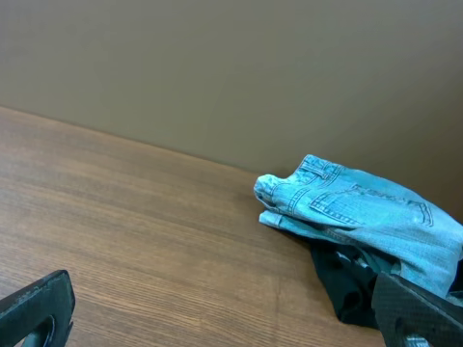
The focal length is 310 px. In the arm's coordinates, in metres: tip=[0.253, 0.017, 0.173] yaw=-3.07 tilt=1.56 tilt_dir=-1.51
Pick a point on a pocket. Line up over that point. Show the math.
Pocket: at (359, 206)
Where the gripper would land: below the picture
Gap right in the picture ≈ 0.193 m
Gap up in the picture ≈ 0.274 m
Picture right, in the arm's axes = (cos(yaw), sin(yaw)) = (cos(-3.07), sin(-3.07)) = (-0.997, -0.072)
Picture up, in the arm's axes = (-sin(yaw), cos(yaw)) = (0.072, -0.997)
Move = gap right × picture right + gap up × picture up = 0.193 × (-0.997, -0.072) + 0.274 × (0.072, -0.997) = (-0.173, -0.287) m
Goal = tip + move = (0.253, 0.017) + (-0.173, -0.287) = (0.080, -0.270) m
Length of the move = √((-0.173)² + (-0.287)²) = 0.335 m
Lined up before the move (within 0.02 m)? 0.335 ≥ 0.02, so no
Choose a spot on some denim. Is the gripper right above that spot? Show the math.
Denim: at (333, 203)
Where the gripper would land: below the picture
Gap right in the picture ≈ 0.164 m
Gap up in the picture ≈ 0.283 m
Picture right, in the arm's axes = (cos(yaw), sin(yaw)) = (cos(-3.07), sin(-3.07)) = (-0.997, -0.072)
Picture up, in the arm's axes = (-sin(yaw), cos(yaw)) = (0.072, -0.997)
Move = gap right × picture right + gap up × picture up = 0.164 × (-0.997, -0.072) + 0.283 × (0.072, -0.997) = (-0.143, -0.294) m
Goal = tip + move = (0.253, 0.017) + (-0.143, -0.294) = (0.110, -0.277) m
Length of the move = √((-0.143)² + (-0.294)²) = 0.327 m
Lined up (within 0.02 m)? 0.327 ≥ 0.02, so no
